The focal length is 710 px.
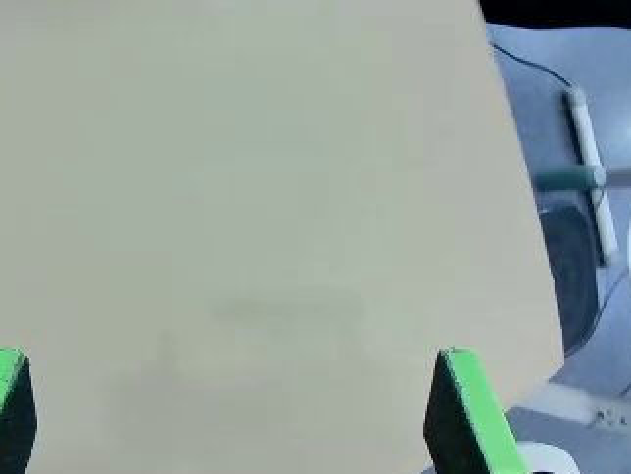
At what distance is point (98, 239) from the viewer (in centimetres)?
34.3

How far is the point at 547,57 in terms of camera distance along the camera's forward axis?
183.8cm

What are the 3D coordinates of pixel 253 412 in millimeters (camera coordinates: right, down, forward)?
(-33, 99, 390)

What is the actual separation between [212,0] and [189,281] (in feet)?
0.507

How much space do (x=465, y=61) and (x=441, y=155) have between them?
0.236 feet

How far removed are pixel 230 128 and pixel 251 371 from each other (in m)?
0.135

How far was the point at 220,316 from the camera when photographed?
379mm

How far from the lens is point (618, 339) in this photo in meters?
2.018

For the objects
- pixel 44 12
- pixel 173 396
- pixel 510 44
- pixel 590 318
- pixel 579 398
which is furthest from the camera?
pixel 510 44

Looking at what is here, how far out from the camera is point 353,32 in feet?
1.394

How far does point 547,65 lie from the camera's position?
1.838 meters

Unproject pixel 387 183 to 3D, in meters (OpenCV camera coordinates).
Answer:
(0.045, -0.033, 0.438)

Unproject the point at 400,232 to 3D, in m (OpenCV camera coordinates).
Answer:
(0.054, -0.003, 0.444)

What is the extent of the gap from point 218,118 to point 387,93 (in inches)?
4.64

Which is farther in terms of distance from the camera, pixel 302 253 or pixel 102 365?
pixel 302 253

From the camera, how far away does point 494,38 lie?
5.682 ft

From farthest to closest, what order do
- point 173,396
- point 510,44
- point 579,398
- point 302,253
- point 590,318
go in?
point 510,44 > point 590,318 > point 579,398 > point 302,253 > point 173,396

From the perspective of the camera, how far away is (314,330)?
1.349 ft

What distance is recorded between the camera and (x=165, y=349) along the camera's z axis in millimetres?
362

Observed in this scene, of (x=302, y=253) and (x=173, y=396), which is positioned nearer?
(x=173, y=396)

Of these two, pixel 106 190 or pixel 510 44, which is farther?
pixel 510 44

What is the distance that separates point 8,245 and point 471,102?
0.316m

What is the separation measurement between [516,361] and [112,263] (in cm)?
30.6
